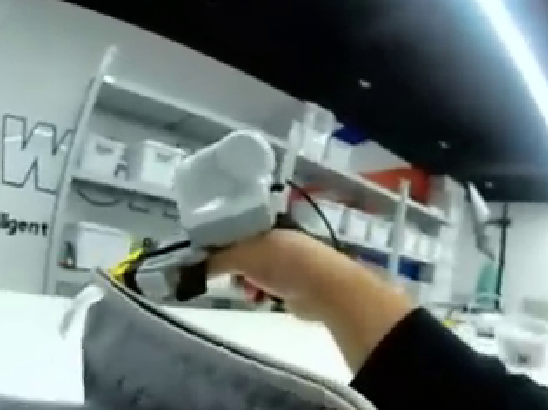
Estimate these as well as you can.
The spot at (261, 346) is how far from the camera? 0.76 m
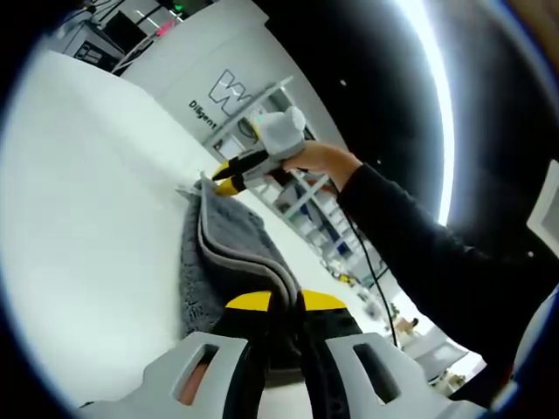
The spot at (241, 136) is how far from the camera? 2.42 m
